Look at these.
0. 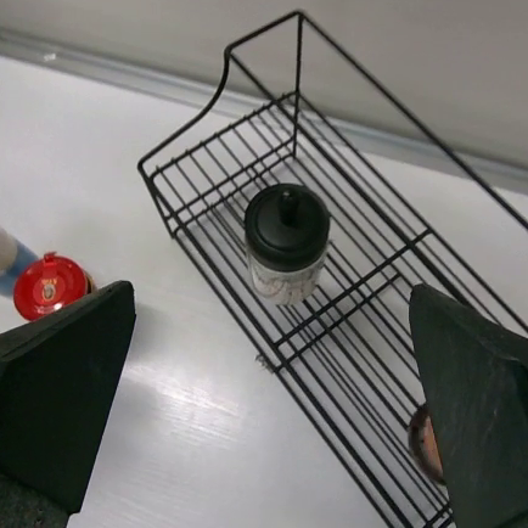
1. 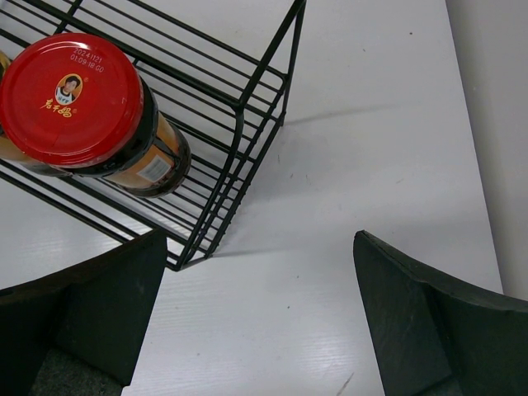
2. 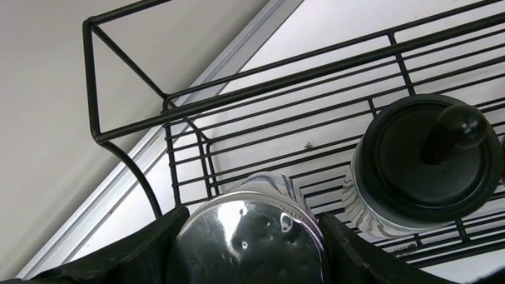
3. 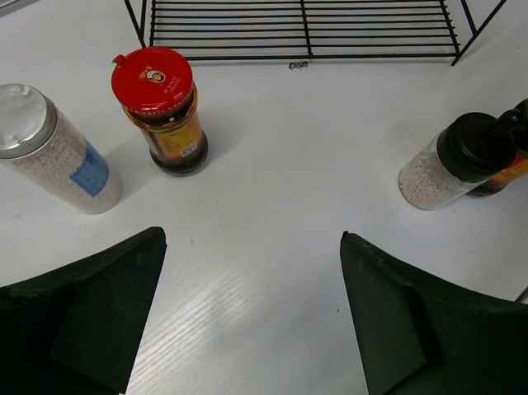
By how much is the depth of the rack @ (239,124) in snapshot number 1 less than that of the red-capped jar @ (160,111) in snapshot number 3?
5.7 cm
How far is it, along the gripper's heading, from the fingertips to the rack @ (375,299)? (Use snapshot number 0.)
Approximately 22.7 cm
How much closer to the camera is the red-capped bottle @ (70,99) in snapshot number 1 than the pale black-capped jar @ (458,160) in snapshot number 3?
14.0 cm
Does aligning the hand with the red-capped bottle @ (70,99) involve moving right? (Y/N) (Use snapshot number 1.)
N
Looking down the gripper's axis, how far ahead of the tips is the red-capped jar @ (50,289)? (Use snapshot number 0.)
Approximately 15.9 cm
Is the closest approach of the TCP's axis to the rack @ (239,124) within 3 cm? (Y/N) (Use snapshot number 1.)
Y
